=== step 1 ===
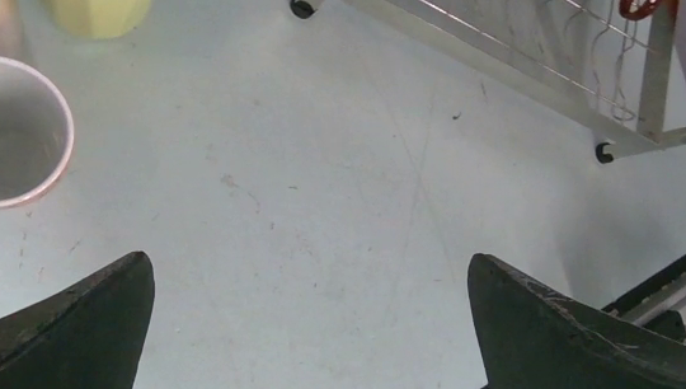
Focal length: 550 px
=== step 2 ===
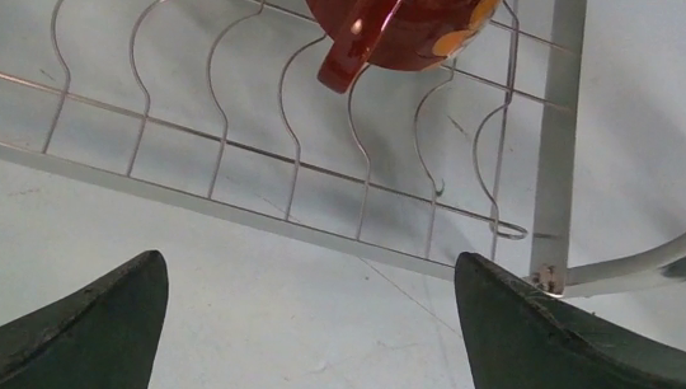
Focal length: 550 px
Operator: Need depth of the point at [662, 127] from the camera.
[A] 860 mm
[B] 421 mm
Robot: B
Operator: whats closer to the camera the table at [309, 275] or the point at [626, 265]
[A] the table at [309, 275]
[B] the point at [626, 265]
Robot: B
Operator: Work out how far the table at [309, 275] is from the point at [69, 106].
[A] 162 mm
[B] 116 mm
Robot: A
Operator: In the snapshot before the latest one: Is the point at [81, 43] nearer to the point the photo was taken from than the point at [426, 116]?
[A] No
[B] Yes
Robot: B
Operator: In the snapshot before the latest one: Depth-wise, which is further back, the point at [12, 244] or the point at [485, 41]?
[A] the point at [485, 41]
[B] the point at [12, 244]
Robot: A
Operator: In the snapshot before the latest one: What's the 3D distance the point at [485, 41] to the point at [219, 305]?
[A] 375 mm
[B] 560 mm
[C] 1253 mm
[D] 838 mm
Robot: A
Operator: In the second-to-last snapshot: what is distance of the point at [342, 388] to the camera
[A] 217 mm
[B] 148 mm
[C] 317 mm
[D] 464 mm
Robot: D
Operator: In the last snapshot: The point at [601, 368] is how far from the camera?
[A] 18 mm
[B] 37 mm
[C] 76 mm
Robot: C
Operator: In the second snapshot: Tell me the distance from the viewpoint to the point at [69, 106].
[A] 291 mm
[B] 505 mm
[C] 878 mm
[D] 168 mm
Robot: A
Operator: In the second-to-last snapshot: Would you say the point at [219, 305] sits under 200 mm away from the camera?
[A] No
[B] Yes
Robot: A
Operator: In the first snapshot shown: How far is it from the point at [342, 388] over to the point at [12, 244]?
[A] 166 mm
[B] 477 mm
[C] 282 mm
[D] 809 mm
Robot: C
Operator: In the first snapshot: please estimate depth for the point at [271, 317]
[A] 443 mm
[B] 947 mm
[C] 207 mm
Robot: A
